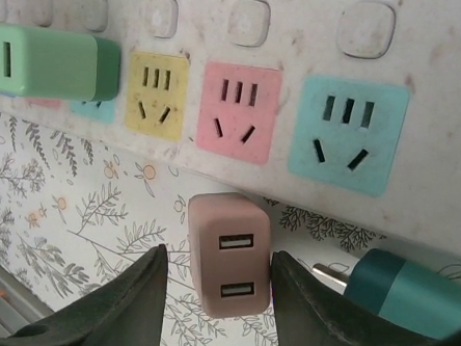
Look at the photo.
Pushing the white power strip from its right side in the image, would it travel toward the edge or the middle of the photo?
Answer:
the middle
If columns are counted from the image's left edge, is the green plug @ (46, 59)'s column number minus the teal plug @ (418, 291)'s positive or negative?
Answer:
negative
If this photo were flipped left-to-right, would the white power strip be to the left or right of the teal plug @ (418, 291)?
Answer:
right
